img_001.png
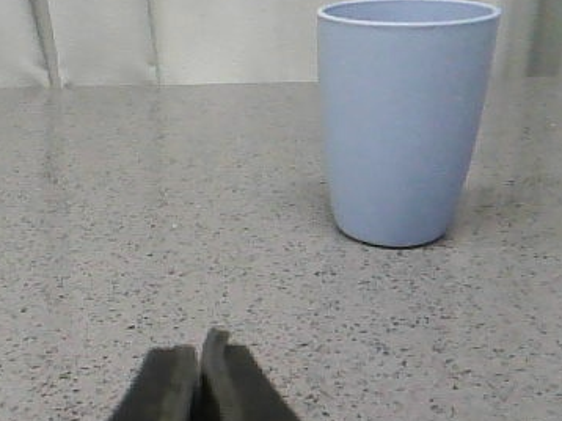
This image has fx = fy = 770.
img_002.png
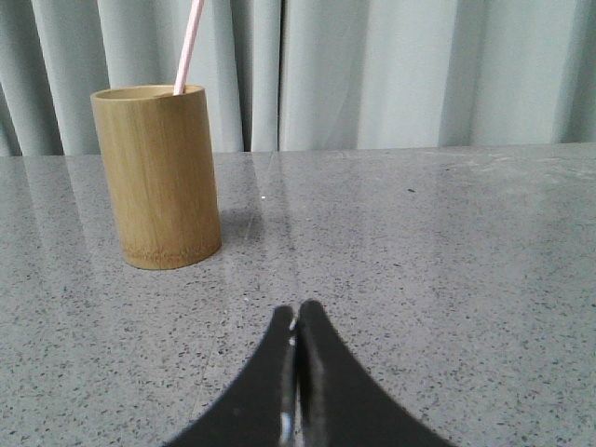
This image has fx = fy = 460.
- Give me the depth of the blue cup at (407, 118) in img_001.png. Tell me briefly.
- The depth is 0.335m.
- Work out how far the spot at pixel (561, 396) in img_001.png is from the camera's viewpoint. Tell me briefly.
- Estimated at 0.266m.
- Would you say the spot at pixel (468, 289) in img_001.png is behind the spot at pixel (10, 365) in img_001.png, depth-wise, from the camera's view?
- Yes.
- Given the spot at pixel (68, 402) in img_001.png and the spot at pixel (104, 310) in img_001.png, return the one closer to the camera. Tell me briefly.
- The spot at pixel (68, 402) in img_001.png is the nearer one.
